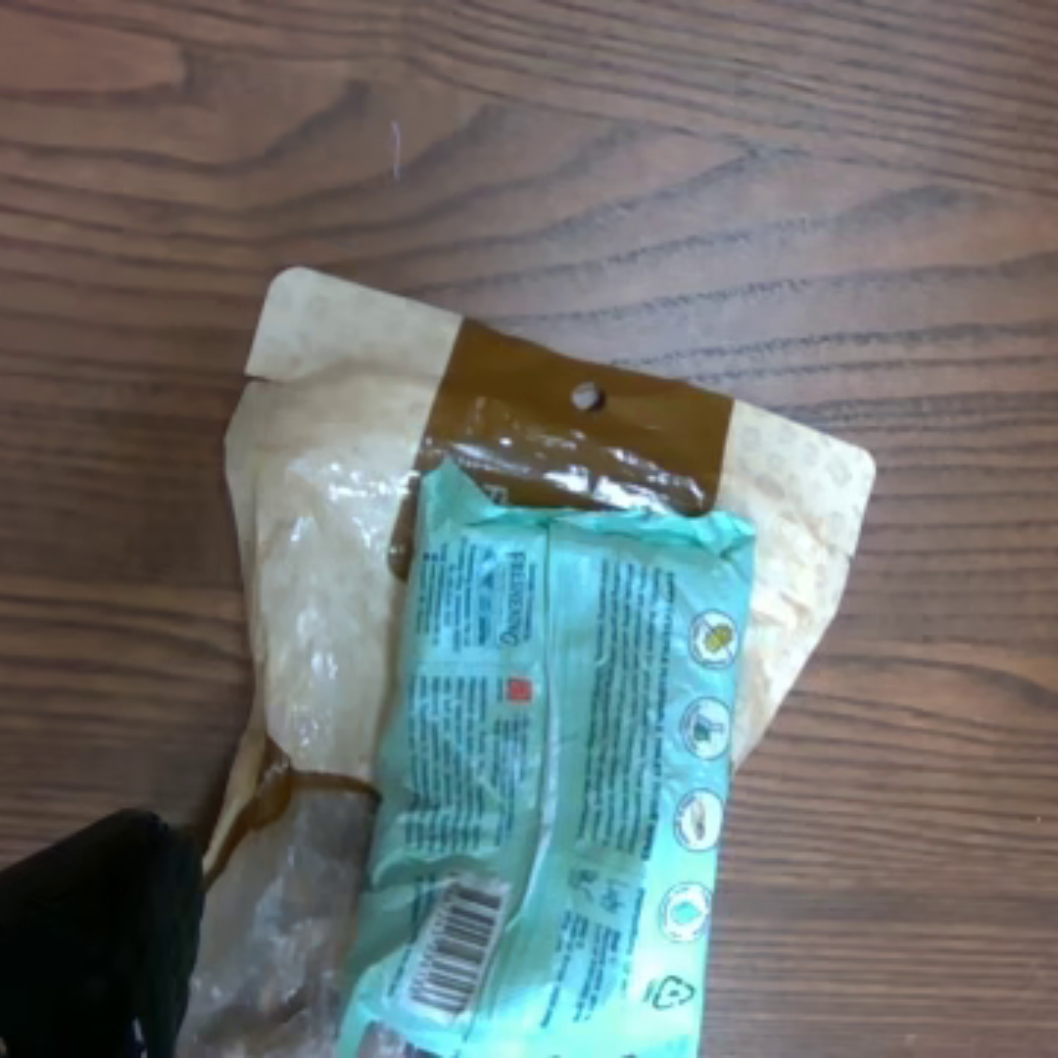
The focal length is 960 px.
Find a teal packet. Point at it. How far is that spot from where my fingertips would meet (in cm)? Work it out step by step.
Where the fingertips would meet: at (633, 869), depth ≈ 9.5 cm
Teal packet: at (571, 633), depth ≈ 20.0 cm
Ahead = object depth - fingertip depth = 20.0 - 9.5 = 10.5 cm
Right of the fingertips ≈ -1.4 cm
Down from the fingertips ≈ -1.3 cm
Distance = sqrt(ahead^2 + right^2 + down^2) = sqrt(10.5^2 + (-1.4)^2 + (-1.3)^2) = 10.7 cm
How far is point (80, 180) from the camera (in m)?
0.210
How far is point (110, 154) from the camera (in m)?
0.210
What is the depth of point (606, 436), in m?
0.226
